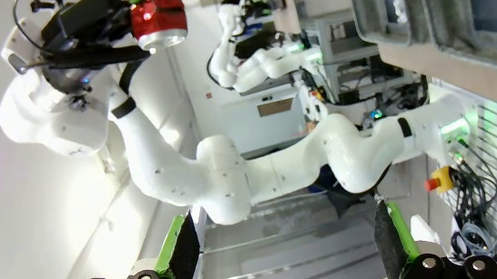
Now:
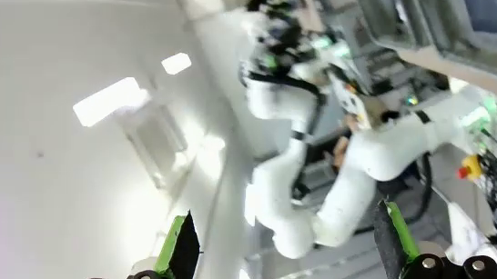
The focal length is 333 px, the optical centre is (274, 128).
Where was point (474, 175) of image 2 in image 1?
[443, 189]
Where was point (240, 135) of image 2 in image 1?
[196, 132]
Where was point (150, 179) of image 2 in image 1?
[99, 162]
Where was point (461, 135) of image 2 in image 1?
[437, 145]
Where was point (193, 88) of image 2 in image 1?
[156, 77]
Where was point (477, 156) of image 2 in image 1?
[449, 169]
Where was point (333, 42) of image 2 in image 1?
[306, 47]
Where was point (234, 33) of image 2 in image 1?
[205, 28]
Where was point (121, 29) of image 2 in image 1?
hidden
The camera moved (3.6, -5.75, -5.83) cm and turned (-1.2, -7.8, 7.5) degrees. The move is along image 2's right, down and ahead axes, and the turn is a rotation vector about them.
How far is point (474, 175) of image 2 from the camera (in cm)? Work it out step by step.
Same point in image 1: (443, 189)
Lens distortion: too large to triangulate
Depth ≈ 91.6 cm
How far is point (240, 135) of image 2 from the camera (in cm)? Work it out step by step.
Same point in image 1: (196, 132)
Lens distortion: small
Without the rotation = (196, 132) rotated by (1.2, 7.8, -7.5) degrees = (243, 132)
Shift in x = 243 − 240 = 3 px, too small to triangulate
Depth ≈ 615.1 cm
